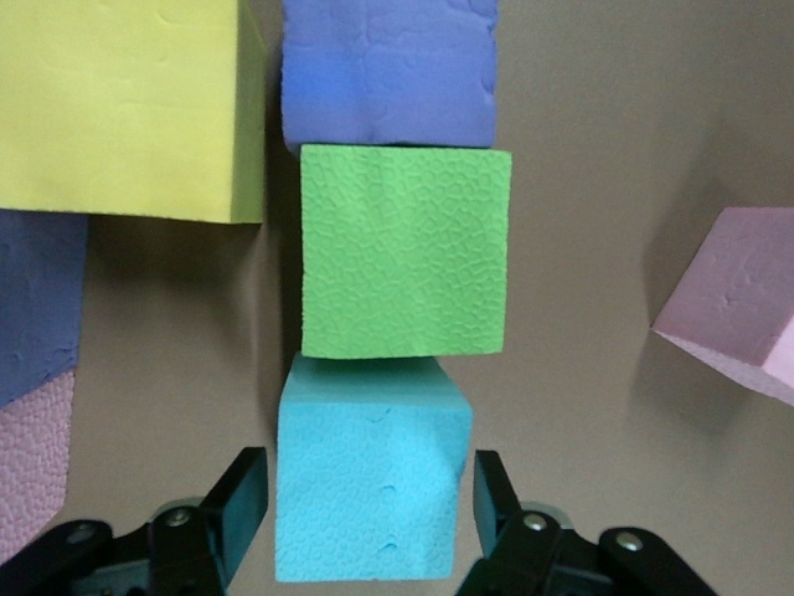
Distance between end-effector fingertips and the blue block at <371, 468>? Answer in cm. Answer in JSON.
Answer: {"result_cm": 3.4}
